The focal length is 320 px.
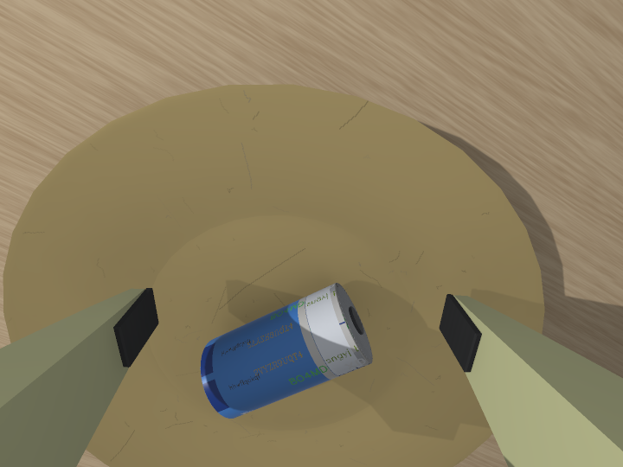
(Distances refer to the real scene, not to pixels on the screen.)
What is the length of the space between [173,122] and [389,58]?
7.4cm

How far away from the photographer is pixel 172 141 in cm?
10.3

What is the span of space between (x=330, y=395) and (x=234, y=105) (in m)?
0.143

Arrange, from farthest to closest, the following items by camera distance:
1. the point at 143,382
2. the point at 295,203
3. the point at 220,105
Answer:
1. the point at 143,382
2. the point at 295,203
3. the point at 220,105

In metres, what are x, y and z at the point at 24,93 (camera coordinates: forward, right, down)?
(0.113, -0.101, -0.049)

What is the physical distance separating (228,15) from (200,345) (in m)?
0.135

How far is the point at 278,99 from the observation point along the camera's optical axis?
0.096 metres

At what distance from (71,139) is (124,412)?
0.128 metres

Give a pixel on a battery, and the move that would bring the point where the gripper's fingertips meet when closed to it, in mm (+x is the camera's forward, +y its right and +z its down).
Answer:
(285,353), offset (-1, -6, 16)

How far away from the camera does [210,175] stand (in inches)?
4.44

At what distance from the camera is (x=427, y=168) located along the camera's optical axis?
106mm

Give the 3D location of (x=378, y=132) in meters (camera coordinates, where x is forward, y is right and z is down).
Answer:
(0.101, 0.021, -0.032)

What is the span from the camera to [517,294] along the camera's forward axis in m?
0.125

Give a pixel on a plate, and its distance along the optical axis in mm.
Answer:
(261, 242), 131 mm

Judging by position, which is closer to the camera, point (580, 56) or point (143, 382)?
point (580, 56)

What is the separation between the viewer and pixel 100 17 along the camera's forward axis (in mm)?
104

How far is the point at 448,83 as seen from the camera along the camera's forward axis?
0.369 feet

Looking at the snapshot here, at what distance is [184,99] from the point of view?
0.095 m

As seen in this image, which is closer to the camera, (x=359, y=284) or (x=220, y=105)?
(x=220, y=105)
